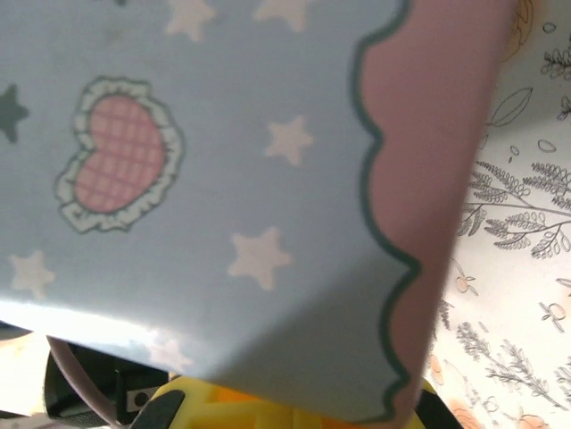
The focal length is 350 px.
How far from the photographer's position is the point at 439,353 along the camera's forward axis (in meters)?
0.20

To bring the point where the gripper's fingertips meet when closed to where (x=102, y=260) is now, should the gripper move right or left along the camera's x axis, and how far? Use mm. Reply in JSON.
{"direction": "left", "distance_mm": 31}

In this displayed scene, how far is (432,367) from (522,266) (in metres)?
0.11

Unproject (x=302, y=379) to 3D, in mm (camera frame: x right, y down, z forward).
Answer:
(2, 26, 54)

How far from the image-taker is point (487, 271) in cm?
15.3

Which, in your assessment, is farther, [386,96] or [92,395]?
[92,395]

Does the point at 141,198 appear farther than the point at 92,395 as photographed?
No

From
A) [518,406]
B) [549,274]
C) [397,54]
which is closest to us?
[397,54]

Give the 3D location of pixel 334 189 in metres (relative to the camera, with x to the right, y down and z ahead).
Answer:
(0.007, -0.004, 0.051)

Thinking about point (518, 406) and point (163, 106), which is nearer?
point (163, 106)

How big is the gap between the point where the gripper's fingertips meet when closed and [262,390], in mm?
39

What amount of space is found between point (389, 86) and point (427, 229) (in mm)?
21

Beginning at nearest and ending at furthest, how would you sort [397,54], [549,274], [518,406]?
[397,54], [549,274], [518,406]

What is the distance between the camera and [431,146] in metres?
0.05

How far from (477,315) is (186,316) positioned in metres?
0.16

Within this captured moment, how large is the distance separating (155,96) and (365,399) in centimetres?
5.6

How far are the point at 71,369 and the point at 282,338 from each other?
0.531 ft

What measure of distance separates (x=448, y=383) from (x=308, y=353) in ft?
0.61

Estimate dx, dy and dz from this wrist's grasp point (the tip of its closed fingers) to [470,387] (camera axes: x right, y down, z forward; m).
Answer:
(0.093, 0.054, 0.085)

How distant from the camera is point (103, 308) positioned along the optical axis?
0.186 feet

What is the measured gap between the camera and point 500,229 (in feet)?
0.47

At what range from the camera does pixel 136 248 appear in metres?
0.06

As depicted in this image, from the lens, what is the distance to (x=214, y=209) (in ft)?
0.17

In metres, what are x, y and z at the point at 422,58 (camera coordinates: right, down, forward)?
(0.018, -0.021, 0.047)

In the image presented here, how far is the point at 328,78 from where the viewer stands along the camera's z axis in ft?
0.16

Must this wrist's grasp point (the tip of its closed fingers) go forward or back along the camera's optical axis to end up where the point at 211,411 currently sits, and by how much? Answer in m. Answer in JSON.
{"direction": "back", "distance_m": 0.035}

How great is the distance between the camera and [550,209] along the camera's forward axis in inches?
4.65
